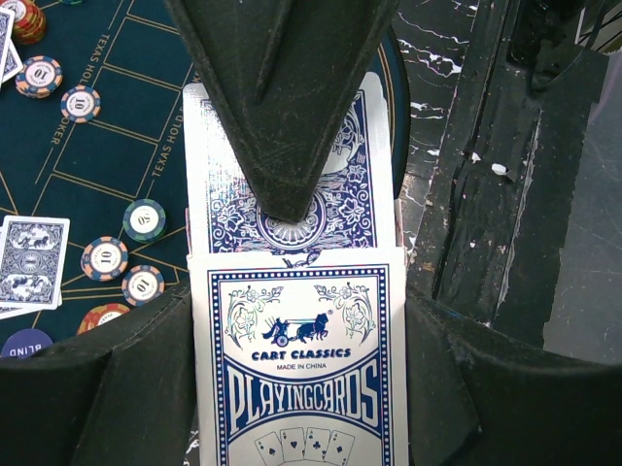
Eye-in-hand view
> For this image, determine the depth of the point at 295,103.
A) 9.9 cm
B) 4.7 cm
A)
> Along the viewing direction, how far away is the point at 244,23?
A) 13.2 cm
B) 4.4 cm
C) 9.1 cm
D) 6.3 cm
C)
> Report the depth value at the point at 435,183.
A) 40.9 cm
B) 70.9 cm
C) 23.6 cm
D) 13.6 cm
A)
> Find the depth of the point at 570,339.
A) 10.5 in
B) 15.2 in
B)
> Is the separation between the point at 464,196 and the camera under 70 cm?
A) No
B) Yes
B)
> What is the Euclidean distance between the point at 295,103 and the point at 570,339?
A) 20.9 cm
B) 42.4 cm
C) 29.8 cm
B)
